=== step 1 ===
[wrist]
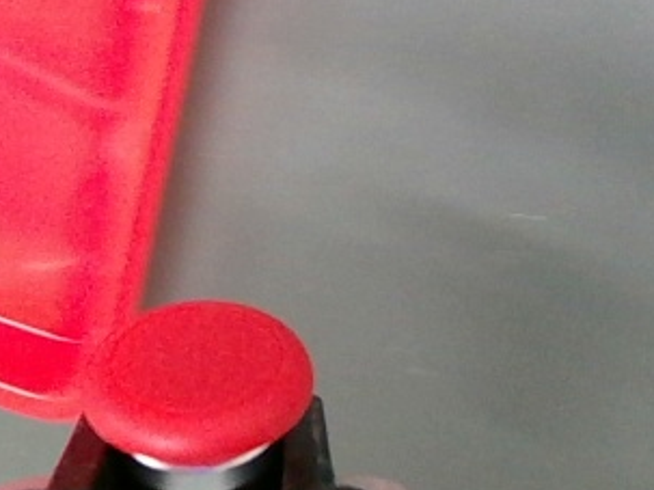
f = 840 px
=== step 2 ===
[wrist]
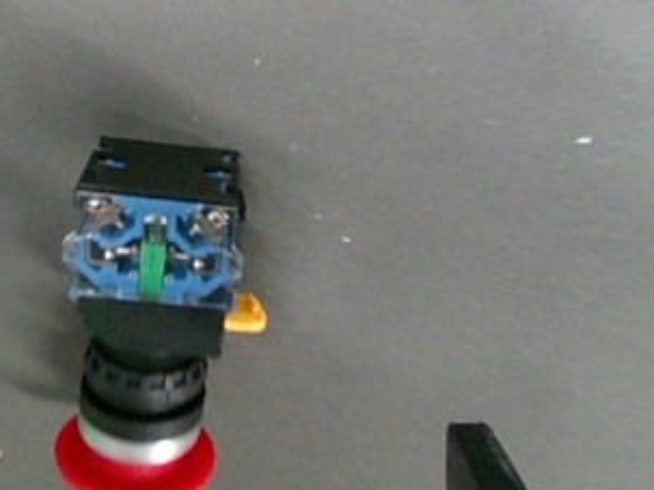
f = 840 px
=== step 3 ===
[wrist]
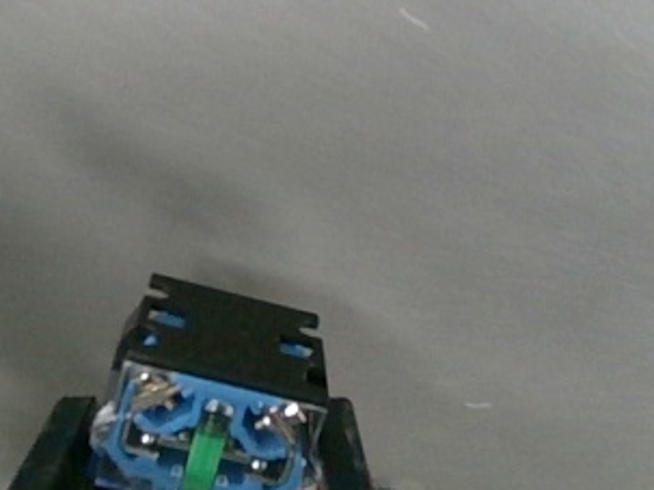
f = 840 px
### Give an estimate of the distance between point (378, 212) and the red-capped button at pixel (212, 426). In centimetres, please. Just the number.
6.8

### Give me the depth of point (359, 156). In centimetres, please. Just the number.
17.7

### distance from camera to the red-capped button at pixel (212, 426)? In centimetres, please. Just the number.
13.3

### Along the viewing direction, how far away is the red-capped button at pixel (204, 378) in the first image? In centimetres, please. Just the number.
13.5

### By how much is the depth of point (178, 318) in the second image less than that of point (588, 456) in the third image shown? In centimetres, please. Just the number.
3.6

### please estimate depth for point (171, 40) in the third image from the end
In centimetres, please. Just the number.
28.8

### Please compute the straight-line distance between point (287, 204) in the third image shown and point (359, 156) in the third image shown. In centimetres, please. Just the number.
1.9

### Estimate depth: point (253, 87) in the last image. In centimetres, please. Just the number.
17.0

